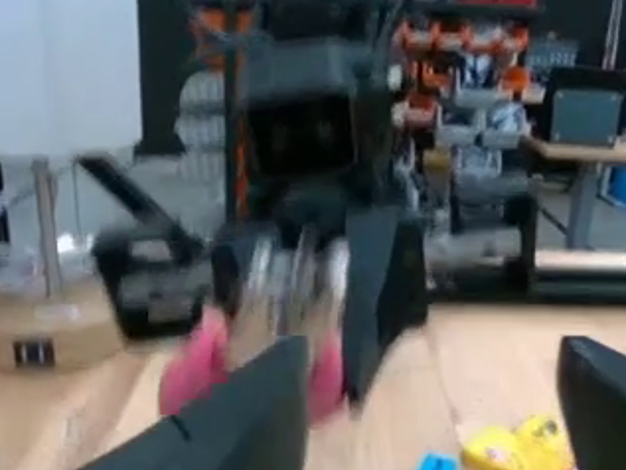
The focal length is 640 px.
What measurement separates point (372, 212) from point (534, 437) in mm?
252

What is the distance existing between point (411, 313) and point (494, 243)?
4.5 centimetres

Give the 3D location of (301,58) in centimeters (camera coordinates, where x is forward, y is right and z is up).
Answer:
(25.8, -0.4, 7.0)

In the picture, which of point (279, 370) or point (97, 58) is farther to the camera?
point (97, 58)

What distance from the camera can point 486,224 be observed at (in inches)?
10.29

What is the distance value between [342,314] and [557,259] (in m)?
0.604

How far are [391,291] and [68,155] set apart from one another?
315 mm

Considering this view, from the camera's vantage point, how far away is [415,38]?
212.8cm

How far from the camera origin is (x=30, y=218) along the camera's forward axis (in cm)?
58.0

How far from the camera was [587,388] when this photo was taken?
0.293 feet

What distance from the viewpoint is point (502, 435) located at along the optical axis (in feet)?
1.365

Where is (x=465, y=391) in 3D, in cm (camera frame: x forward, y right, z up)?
(48.6, 11.9, -12.3)

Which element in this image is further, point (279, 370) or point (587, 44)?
point (587, 44)

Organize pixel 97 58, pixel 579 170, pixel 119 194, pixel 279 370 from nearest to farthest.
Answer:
pixel 279 370
pixel 97 58
pixel 119 194
pixel 579 170

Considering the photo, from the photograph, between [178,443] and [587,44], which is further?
[587,44]

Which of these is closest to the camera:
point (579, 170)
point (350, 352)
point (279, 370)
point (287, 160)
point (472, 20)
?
point (279, 370)

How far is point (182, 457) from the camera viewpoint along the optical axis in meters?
0.065

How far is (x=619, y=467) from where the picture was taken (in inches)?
3.17

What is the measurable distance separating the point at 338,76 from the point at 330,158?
0.116 feet

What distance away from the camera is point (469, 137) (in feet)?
7.008

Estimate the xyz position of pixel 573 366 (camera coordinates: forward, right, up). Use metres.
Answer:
(0.096, 0.041, -0.021)

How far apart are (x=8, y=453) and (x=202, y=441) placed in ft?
1.329

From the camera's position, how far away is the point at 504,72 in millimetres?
2162
